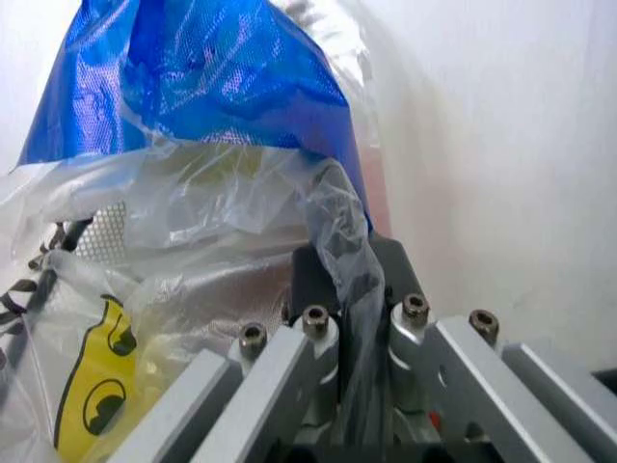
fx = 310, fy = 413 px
Question: If I'm looking through this camera, how far away is the surface at 606,206?
[1] 11.5 centimetres
[2] 36.7 centimetres
[3] 24.9 centimetres
[4] 17.0 centimetres
Answer: 2

Question: What's the depth to the surface at 488,229?
[1] 37.7 centimetres
[2] 26.8 centimetres
Answer: 1

Question: Depth of the surface at 553,32 from the viewer?
[1] 20.1 centimetres
[2] 31.7 centimetres
Answer: 2

